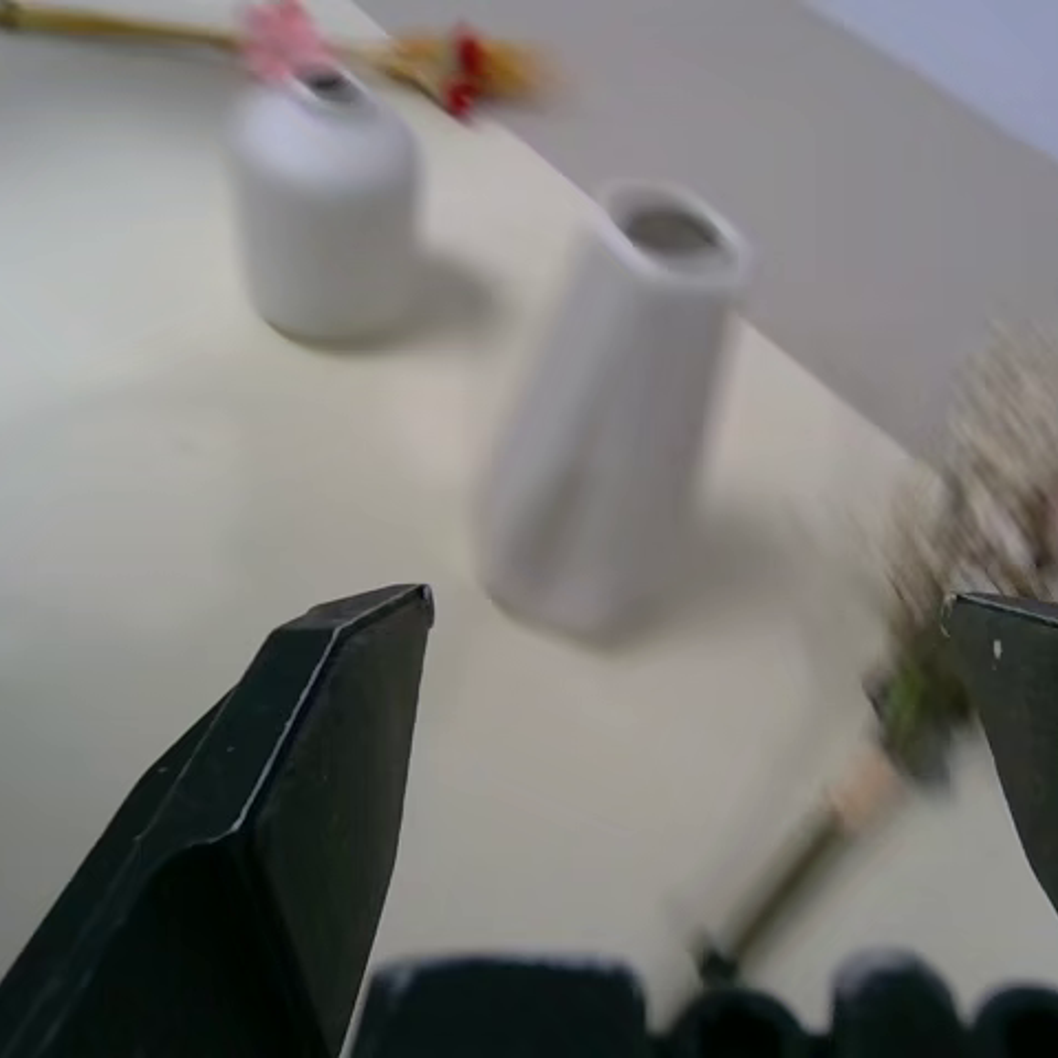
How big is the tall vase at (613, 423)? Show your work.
Real size: about 15.4 cm
Endpoints: (550, 625), (687, 192)
Size in the image = sqrt((687 - 550)^2 + (625 - 192)^2) = 454 px
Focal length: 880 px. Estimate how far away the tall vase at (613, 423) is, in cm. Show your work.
Distance from the camera = focal length * real size / size in the image = 880 * 15.4 / 454 = 29.9 cm
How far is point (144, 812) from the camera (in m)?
0.059
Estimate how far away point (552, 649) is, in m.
0.311
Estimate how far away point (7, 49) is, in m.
0.432
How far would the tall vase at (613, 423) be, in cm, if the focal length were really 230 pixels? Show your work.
Distance from the camera = focal length * real size / size in the image = 230 * 15.4 / 454 = 7.8 cm
